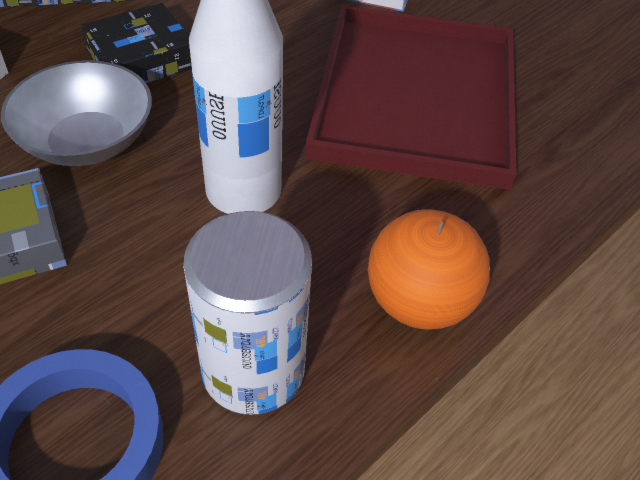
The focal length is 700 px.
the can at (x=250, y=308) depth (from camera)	34cm
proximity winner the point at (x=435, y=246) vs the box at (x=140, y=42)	The point at (x=435, y=246)
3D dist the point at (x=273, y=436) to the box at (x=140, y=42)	38cm
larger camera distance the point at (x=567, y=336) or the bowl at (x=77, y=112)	The point at (x=567, y=336)
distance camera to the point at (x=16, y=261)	47cm
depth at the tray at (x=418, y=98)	63cm
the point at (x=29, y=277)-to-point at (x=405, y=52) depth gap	18cm
